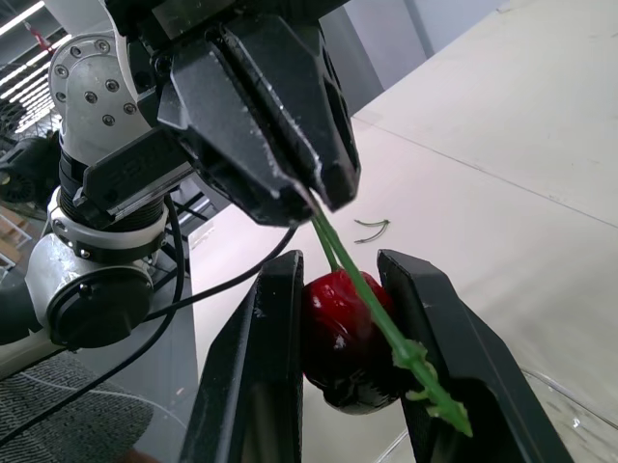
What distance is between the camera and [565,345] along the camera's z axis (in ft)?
0.793

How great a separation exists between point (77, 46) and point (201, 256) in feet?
1.684

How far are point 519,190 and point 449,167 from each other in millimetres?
102

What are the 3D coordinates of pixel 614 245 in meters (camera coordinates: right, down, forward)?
(0.222, 0.010, 0.269)

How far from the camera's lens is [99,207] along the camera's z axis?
14.0 centimetres

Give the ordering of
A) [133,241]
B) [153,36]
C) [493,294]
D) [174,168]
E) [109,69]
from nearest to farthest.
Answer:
[153,36]
[174,168]
[109,69]
[133,241]
[493,294]

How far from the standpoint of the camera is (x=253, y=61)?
0.070m

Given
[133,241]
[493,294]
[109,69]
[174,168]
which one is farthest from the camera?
[493,294]

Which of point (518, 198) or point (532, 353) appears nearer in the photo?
point (532, 353)

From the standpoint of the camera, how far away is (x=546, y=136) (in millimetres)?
393

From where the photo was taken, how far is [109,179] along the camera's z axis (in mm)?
133

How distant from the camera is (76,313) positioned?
0.227 m

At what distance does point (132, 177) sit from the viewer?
13.3 cm

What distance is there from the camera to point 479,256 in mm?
330

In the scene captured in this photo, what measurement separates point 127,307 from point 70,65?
0.149m

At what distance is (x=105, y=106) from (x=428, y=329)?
17.4 centimetres

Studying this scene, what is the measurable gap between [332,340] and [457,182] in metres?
0.387

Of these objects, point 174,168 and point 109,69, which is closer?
point 174,168

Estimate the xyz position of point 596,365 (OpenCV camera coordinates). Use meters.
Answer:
(0.175, 0.081, 0.225)

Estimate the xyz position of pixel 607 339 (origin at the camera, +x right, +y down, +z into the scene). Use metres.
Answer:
(0.187, 0.067, 0.231)

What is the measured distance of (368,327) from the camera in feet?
0.245

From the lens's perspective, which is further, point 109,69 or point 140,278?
point 140,278

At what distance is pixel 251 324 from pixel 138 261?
21.1cm
